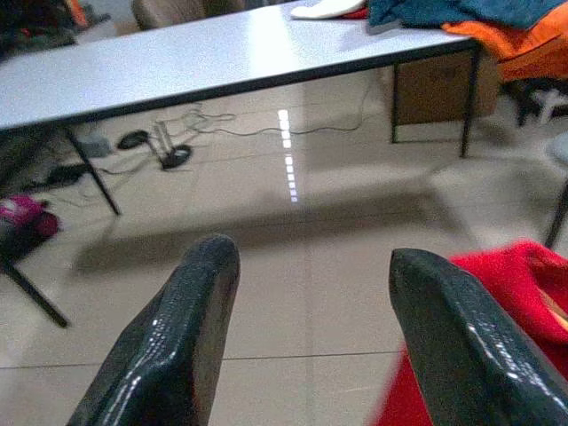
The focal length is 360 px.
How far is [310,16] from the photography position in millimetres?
887

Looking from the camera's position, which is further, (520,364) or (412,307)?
(412,307)

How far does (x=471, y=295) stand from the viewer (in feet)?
0.227

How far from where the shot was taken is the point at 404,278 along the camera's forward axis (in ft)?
0.299

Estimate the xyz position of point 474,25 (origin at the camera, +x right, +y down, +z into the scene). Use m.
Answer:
(0.334, -0.330, 0.629)

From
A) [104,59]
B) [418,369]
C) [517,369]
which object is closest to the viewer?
[517,369]

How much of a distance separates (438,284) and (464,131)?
140.9 centimetres

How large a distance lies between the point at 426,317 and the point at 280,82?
627 millimetres

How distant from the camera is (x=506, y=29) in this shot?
615 mm

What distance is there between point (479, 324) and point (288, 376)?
0.896 metres

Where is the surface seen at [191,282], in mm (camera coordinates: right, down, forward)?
(-18, 14, 70)

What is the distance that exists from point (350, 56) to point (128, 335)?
26.45 inches

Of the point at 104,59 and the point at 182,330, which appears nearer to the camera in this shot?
the point at 182,330

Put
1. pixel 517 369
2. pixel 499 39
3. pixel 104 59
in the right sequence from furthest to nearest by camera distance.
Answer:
pixel 104 59 > pixel 499 39 > pixel 517 369

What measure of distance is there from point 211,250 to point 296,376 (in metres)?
0.877

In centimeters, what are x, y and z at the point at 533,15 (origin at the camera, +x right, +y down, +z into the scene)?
(41.3, -32.7, 59.3)

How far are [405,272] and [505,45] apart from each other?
709mm

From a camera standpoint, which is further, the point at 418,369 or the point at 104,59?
the point at 104,59

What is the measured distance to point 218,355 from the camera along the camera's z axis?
0.075m

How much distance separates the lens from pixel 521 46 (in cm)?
62.4

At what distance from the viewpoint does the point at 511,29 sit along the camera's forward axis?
2.013ft

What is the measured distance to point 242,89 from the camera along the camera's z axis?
65.0 centimetres

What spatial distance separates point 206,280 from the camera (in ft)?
0.236
